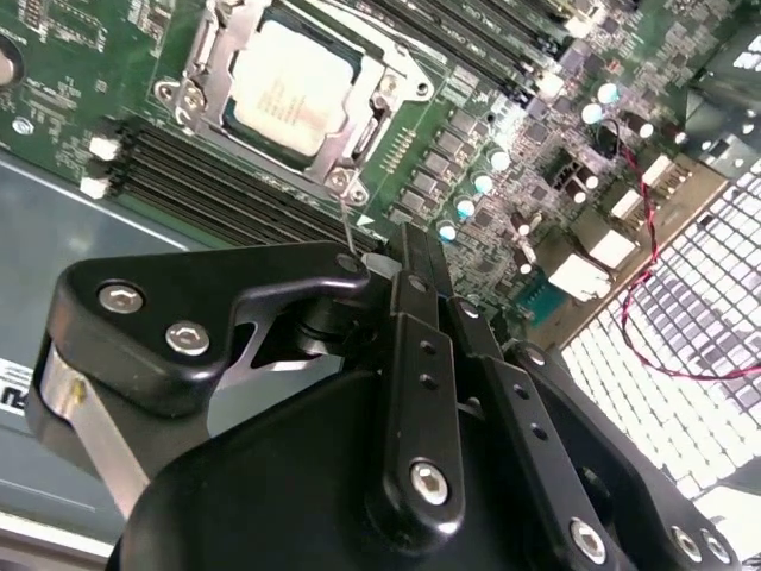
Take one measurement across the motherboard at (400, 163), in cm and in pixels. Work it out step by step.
Real span ~ 29.8 cm
Opposite edges: (32, 163), (695, 163)
Apparent span = 695 - 32 = 663 px
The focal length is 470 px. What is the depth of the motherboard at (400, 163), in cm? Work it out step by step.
Distance from the camera = focal length * real span / apparent span = 470 * 29.8 / 663 = 21.1 cm
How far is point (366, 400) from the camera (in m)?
0.081
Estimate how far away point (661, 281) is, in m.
0.189
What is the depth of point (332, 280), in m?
0.104
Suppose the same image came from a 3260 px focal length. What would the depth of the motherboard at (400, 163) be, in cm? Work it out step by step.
Distance from the camera = focal length * real span / apparent span = 3260 * 29.8 / 663 = 146.5 cm
